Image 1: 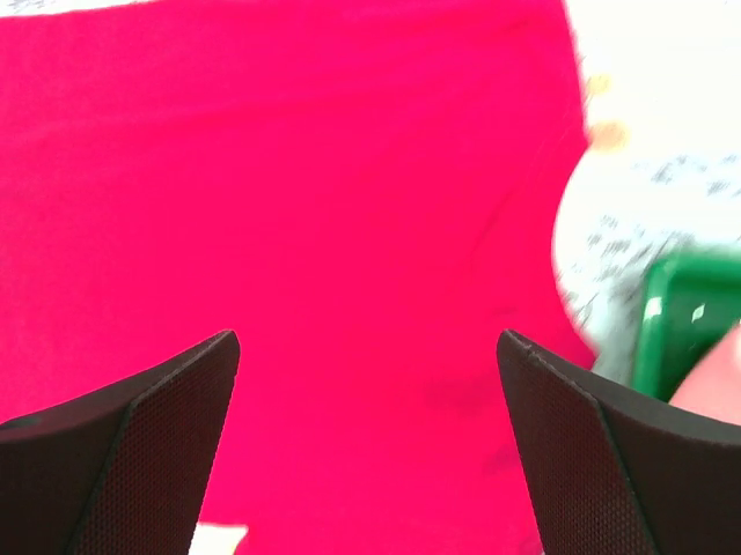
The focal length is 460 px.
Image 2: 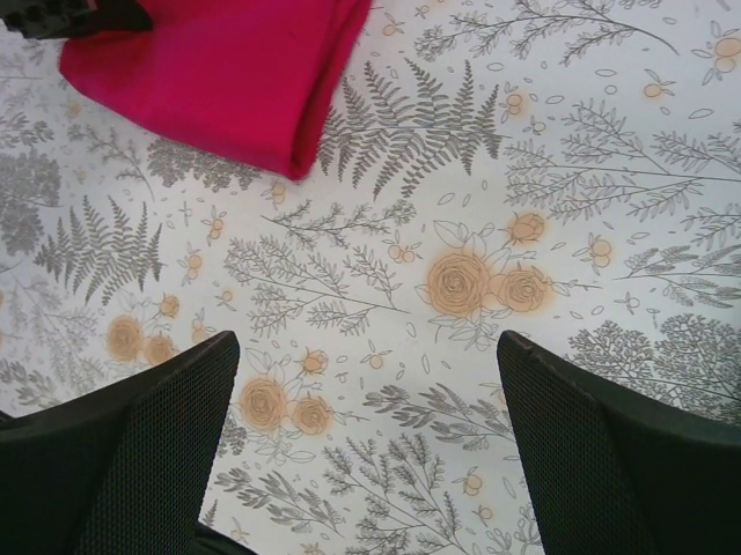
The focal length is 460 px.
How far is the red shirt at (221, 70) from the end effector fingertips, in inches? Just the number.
11.1

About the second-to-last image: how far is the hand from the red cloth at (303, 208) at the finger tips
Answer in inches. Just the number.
9.0

